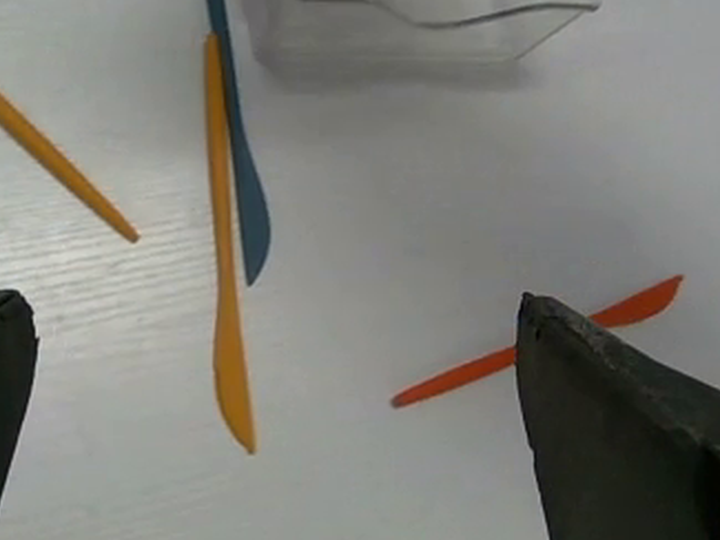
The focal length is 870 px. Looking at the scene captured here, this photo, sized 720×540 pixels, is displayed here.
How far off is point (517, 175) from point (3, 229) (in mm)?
253

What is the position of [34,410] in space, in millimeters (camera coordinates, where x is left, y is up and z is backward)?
(127, -55, -333)

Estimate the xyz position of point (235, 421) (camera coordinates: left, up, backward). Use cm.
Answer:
(5.2, -6.3, -36.5)

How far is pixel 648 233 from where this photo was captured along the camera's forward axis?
480mm

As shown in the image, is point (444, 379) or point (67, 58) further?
point (444, 379)

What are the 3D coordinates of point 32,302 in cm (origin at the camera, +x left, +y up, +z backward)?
(13.1, -1.3, -34.2)

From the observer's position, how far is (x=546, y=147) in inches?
18.32

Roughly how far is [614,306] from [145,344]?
0.242m

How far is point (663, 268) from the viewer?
0.478m

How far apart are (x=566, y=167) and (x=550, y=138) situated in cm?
1.7

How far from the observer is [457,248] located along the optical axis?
428 mm

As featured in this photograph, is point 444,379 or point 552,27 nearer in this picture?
point 444,379

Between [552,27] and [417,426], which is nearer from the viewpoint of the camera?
[417,426]

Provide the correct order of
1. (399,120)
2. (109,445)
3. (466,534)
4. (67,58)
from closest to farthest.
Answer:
(109,445)
(67,58)
(466,534)
(399,120)

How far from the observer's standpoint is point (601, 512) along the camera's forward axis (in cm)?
10.9

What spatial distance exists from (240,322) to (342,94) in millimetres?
126

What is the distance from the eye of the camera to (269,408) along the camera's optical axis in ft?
1.220

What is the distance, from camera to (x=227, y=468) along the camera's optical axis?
35.9 cm

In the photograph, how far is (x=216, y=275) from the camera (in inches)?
14.78

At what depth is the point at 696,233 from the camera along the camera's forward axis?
0.494m

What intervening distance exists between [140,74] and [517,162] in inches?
7.75

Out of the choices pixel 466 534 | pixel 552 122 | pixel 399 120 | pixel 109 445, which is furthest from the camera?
pixel 552 122

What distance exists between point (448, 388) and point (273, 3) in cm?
19.1
